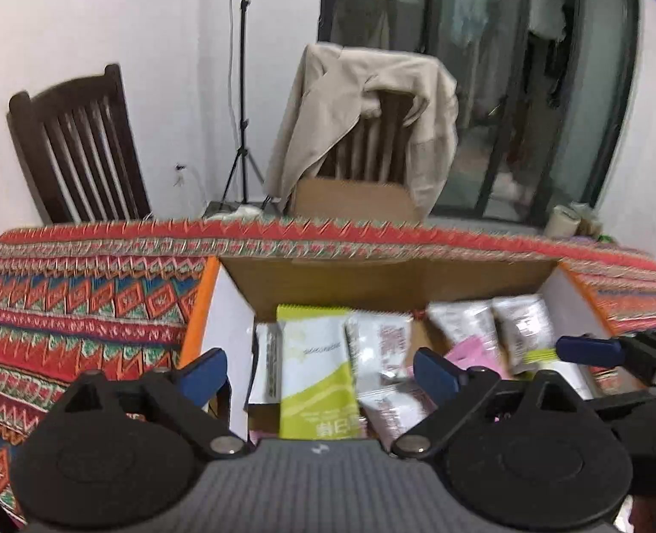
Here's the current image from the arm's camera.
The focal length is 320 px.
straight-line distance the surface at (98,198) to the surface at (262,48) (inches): 43.1
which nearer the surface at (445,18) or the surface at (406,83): surface at (406,83)
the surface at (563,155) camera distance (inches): 68.8
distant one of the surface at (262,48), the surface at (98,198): surface at (262,48)
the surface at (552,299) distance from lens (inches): 10.6
